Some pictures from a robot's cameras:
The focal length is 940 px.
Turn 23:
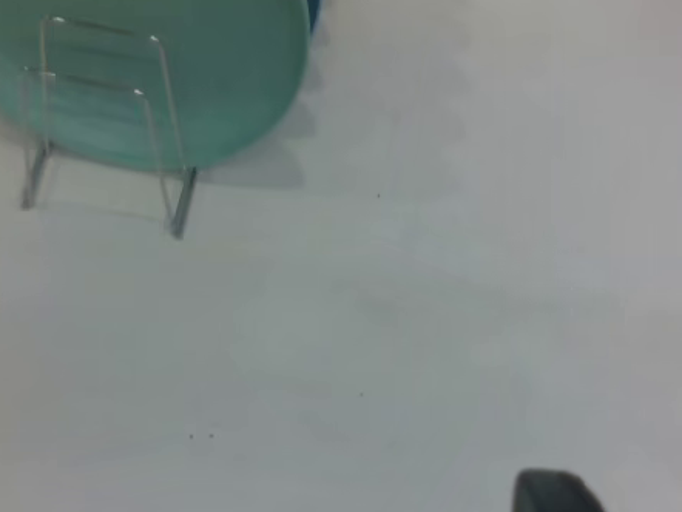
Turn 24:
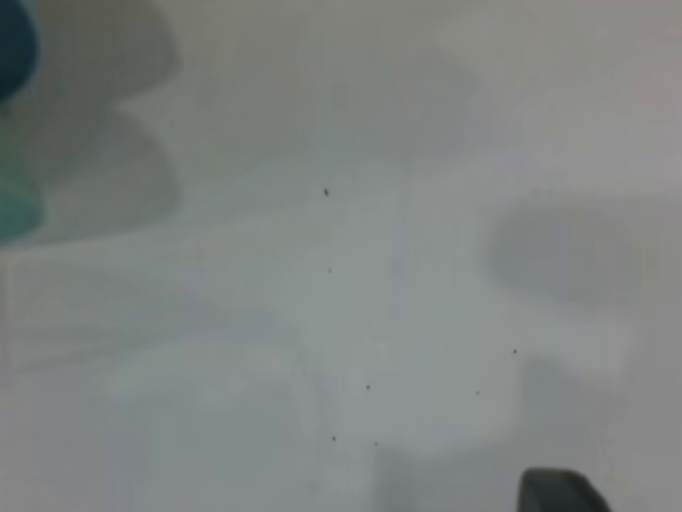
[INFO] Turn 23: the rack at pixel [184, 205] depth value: 52.2 centimetres
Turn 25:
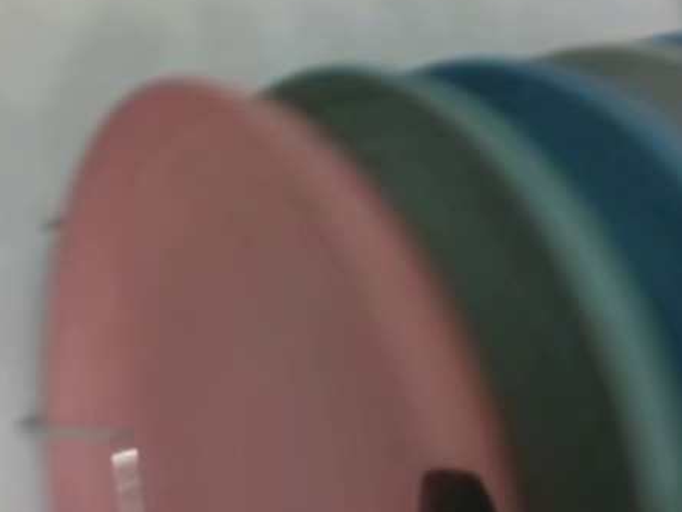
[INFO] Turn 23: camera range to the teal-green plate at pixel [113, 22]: 46.2 centimetres
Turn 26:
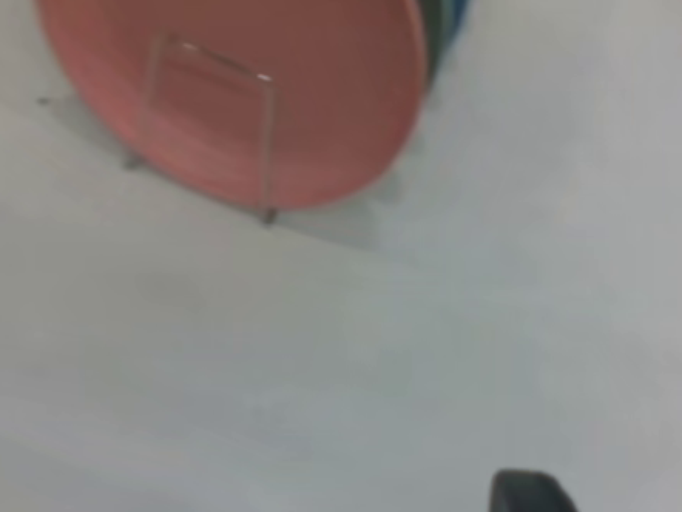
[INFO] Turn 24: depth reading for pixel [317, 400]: 27.3 centimetres
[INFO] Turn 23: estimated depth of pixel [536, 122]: 59.2 centimetres
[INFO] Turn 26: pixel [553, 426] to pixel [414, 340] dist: 8.1 centimetres
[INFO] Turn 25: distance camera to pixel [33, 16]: 34.1 centimetres
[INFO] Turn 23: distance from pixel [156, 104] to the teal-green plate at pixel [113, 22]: 5.0 centimetres
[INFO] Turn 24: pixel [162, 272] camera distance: 28.1 centimetres
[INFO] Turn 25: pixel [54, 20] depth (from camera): 34.4 centimetres
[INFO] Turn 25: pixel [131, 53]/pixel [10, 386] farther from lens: Pixel [131, 53]
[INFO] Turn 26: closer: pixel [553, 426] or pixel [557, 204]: Pixel [553, 426]
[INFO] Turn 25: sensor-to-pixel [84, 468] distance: 28.9 centimetres
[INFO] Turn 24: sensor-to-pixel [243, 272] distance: 27.8 centimetres
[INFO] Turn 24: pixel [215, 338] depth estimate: 27.7 centimetres
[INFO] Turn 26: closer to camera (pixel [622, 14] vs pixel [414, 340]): Pixel [414, 340]
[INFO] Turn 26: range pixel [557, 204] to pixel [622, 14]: 18.0 centimetres
